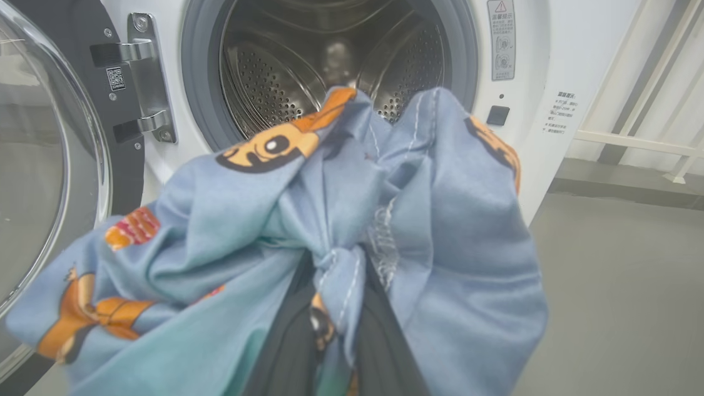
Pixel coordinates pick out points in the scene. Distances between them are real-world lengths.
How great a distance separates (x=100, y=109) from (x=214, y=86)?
118 mm

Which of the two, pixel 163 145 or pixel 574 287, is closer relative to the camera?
pixel 163 145

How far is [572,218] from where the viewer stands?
107.6cm

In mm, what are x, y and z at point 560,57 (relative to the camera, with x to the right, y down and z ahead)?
(212, -142, 304)

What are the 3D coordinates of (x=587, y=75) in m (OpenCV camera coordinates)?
(0.247, -0.129, 0.313)

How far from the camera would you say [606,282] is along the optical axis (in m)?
0.81

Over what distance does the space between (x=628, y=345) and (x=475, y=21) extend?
29.69 inches

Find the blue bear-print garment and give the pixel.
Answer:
[444,234]

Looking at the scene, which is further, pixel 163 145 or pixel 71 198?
pixel 163 145

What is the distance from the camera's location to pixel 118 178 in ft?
0.94

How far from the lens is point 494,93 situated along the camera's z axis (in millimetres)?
339

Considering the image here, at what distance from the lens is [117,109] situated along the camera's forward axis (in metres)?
0.27

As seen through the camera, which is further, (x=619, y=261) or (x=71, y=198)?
(x=619, y=261)

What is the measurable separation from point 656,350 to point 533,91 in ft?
2.30

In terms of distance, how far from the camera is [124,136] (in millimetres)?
283

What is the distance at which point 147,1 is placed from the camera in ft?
0.90

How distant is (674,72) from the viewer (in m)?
1.11

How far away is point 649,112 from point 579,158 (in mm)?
308
